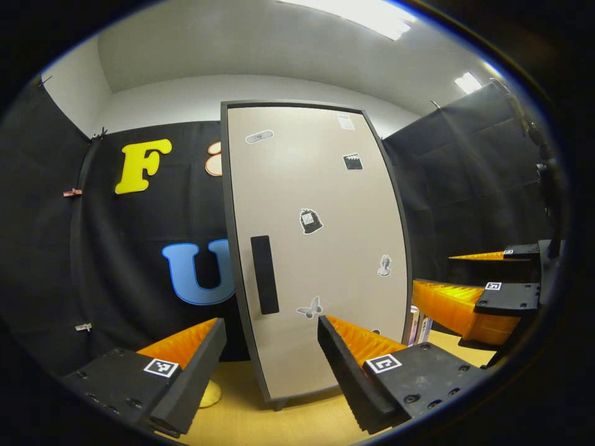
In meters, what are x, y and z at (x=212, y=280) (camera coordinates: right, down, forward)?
(-0.339, 0.269, 0.717)

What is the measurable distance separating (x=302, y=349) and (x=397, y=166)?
1.26 m

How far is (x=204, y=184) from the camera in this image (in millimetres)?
808

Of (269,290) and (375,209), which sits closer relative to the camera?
(269,290)

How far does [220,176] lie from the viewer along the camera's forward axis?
85.2 cm

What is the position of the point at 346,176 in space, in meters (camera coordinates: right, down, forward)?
(0.105, -0.110, 0.396)

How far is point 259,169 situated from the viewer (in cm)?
36.2

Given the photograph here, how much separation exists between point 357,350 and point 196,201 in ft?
2.81

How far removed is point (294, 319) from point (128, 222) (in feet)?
2.62

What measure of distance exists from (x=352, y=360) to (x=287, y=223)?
0.29 meters

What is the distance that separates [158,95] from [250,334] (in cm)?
154.2

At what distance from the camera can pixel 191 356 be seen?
0.245 feet

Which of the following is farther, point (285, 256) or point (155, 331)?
point (155, 331)

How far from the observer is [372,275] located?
14.57 inches

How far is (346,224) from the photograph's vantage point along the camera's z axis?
1.233 ft

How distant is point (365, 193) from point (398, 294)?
0.861 feet

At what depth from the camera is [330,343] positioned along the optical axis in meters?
0.11

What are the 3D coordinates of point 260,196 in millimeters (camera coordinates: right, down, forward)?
(-67, -55, 352)

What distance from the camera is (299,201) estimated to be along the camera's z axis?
364 mm

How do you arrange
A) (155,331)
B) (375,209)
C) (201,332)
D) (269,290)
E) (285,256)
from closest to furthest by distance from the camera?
(201,332) → (269,290) → (285,256) → (375,209) → (155,331)

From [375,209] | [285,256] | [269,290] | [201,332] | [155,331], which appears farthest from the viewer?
[155,331]

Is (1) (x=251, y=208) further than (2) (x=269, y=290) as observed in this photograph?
Yes

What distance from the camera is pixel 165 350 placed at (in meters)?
0.07
